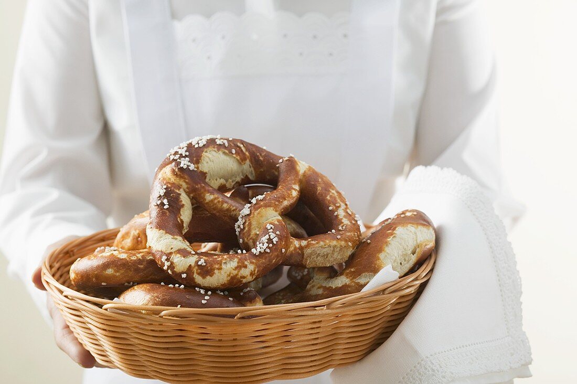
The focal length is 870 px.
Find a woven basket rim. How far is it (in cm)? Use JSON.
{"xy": [212, 311], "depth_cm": 68.2}
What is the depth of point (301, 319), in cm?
70.0
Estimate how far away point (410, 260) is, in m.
0.803
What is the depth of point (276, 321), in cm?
69.1
